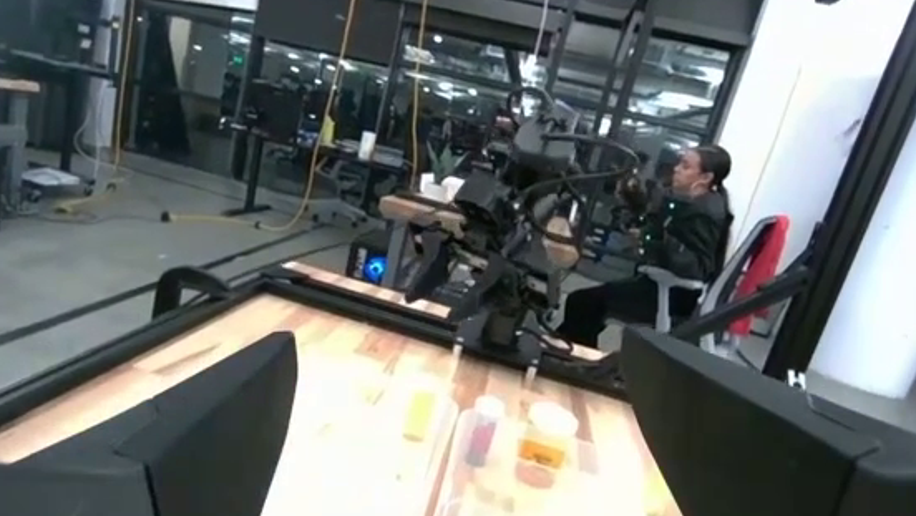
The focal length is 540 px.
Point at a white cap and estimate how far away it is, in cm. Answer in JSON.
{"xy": [555, 420], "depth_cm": 50.2}
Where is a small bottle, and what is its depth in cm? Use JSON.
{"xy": [488, 412], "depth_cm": 49.9}
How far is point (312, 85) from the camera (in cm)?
433.0
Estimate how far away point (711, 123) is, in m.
3.956
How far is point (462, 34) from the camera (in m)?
4.101
